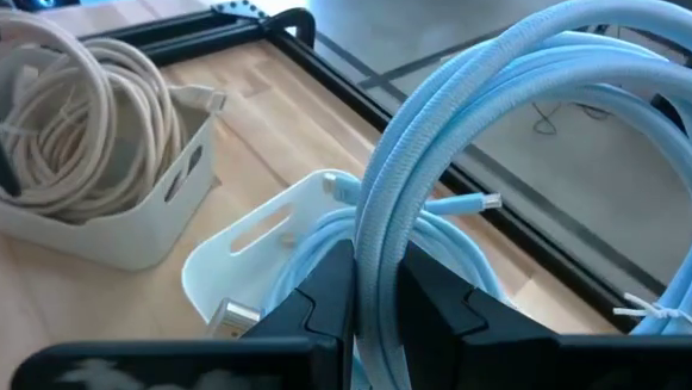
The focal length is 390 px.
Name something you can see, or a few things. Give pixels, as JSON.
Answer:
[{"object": "ring", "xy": [584, 91]}]

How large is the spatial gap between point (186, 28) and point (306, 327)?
0.552 metres

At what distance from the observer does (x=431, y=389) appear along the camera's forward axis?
0.077 meters

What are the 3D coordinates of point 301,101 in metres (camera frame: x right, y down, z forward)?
(-0.053, -0.112, 0.469)

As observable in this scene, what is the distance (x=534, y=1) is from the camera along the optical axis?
3067 mm

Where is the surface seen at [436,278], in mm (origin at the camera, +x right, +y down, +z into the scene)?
(19, 18, 83)

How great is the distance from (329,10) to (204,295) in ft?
8.501

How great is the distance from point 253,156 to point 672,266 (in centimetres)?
188.1

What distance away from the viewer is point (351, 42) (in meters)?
2.304

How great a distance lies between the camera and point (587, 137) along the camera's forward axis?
6.729ft

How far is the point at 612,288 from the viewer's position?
337 millimetres

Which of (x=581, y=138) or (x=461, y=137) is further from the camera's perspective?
(x=581, y=138)

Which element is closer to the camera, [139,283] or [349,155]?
[139,283]

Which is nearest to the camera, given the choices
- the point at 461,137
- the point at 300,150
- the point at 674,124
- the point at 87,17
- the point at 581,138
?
the point at 461,137

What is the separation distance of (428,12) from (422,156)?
298.5 cm

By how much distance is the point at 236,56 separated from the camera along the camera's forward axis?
0.509m

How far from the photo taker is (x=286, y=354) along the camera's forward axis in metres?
0.034

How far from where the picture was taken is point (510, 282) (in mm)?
349
